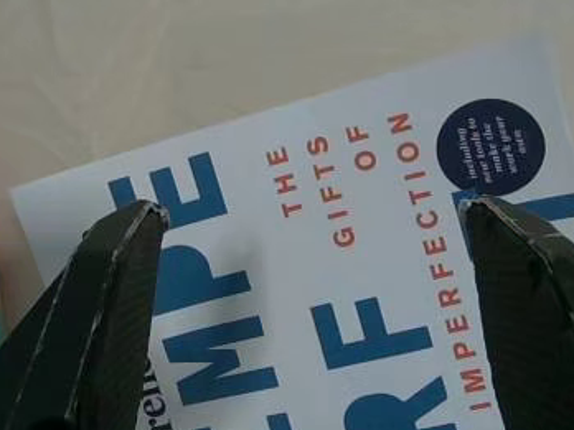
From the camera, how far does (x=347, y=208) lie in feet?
0.817

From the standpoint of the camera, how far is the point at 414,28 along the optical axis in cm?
29.1

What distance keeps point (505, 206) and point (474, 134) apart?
0.441 ft

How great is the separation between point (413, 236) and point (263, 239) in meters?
0.055

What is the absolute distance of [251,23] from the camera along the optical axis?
305 mm

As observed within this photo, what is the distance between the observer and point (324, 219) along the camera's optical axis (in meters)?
0.251

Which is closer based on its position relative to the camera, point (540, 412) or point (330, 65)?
point (540, 412)

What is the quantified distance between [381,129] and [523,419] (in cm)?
15.9

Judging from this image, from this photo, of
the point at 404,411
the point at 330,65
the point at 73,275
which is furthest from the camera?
the point at 330,65

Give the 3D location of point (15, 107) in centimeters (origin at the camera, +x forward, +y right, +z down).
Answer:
(31.5, -12.8, -5.1)

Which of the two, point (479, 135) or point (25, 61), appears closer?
point (479, 135)

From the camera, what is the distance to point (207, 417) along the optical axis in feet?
0.894

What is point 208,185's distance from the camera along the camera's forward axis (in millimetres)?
254

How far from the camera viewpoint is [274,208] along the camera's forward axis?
253mm

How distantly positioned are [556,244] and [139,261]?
0.056 metres

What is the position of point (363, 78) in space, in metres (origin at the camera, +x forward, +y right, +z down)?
(0.291, 0.033, -0.059)

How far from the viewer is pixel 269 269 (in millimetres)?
258

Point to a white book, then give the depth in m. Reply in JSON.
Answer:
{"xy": [338, 302], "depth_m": 0.256}
